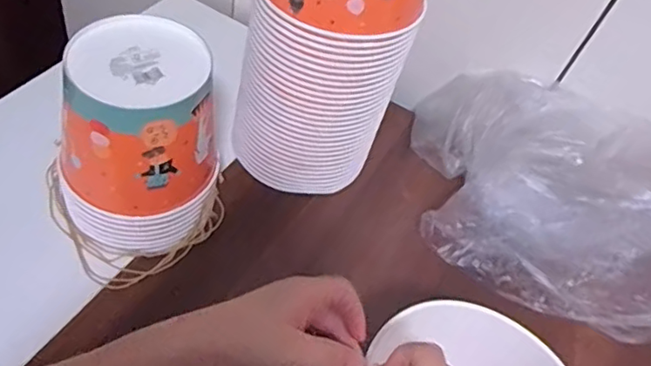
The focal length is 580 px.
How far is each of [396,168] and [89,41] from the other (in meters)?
0.40

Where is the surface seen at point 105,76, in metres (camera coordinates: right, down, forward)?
(-0.193, -0.093, 0.481)

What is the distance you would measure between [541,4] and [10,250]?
715mm

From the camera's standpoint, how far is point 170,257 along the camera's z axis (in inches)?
23.13

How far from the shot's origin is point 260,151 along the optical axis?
2.118 ft

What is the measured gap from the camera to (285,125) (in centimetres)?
61.1

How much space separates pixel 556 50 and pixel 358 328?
0.46 m

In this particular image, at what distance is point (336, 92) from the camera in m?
0.58

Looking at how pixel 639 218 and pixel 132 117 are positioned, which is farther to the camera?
pixel 639 218

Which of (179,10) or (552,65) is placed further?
(179,10)

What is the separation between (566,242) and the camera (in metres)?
0.64

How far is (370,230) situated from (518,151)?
0.592 feet

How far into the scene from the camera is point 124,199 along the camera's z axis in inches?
20.62

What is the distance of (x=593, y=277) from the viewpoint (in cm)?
64.0

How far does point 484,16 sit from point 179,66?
1.364 ft

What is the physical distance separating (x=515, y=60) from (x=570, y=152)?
17.8 centimetres

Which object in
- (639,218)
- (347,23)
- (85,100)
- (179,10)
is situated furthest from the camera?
(179,10)

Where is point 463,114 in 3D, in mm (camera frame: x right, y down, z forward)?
(162, -83, 718)

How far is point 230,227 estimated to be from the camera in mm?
622

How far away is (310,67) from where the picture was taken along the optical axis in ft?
1.82

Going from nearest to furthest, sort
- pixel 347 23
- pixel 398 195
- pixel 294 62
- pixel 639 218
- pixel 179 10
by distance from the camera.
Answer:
pixel 347 23 < pixel 294 62 < pixel 639 218 < pixel 398 195 < pixel 179 10

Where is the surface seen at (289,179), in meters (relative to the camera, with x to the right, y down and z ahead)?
(-0.042, -0.005, 0.662)
